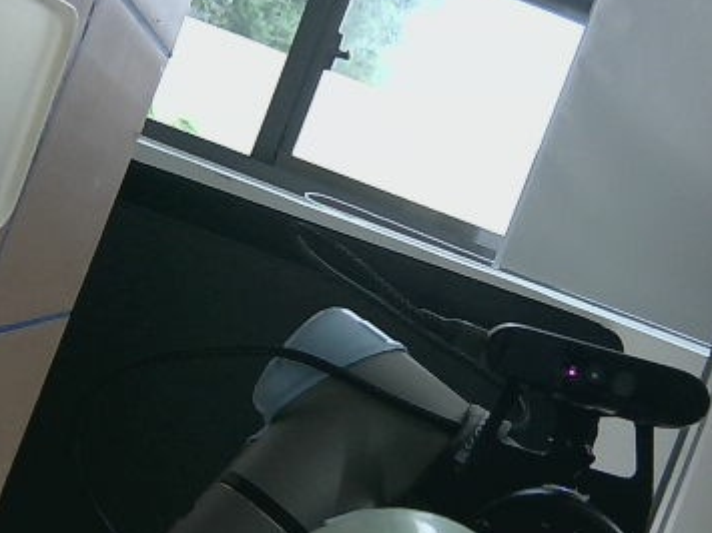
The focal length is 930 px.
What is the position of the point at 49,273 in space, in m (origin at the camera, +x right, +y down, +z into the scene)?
(-0.380, 0.009, 1.154)

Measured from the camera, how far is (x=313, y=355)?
545 millimetres

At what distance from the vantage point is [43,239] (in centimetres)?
107.3

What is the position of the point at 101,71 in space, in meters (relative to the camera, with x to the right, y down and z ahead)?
(-0.287, -0.220, 1.048)

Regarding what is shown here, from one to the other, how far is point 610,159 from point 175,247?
3.754 ft

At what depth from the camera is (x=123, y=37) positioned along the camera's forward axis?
1.089 meters

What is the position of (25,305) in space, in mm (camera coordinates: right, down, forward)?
(-389, 46, 1096)

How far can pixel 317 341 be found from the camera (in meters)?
0.554

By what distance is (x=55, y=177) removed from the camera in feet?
3.373

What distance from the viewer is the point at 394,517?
16.4cm

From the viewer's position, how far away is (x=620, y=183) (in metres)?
2.399

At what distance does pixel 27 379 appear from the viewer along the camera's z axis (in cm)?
123.3

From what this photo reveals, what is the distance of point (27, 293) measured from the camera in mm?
1088

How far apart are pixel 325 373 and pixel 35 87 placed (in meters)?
0.490
